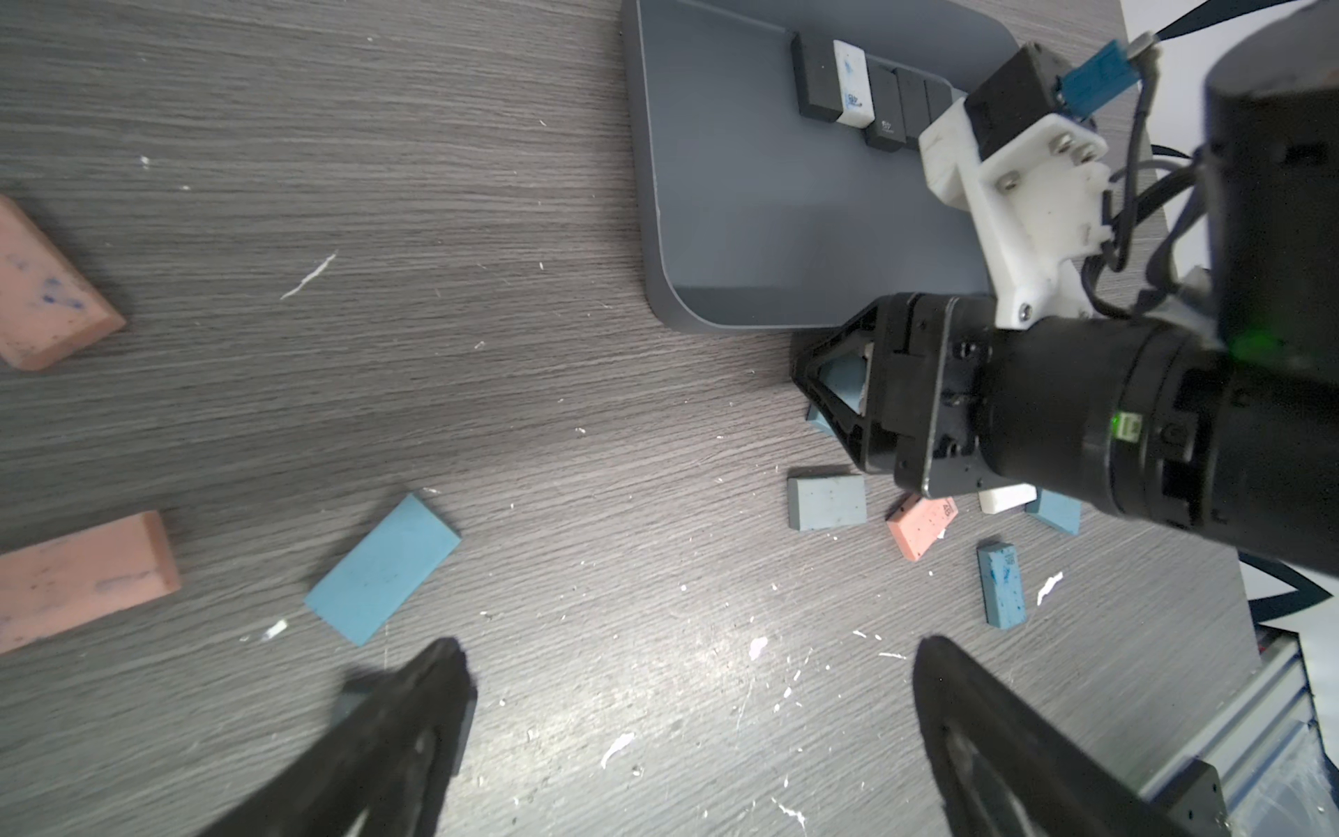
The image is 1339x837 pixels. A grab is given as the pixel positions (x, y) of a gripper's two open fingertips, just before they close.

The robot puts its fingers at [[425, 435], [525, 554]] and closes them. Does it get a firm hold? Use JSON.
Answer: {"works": false, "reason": "misses"}

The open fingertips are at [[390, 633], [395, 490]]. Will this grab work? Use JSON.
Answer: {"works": false, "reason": "slips"}

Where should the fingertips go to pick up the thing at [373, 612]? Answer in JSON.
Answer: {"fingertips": [[338, 518], [439, 608]]}

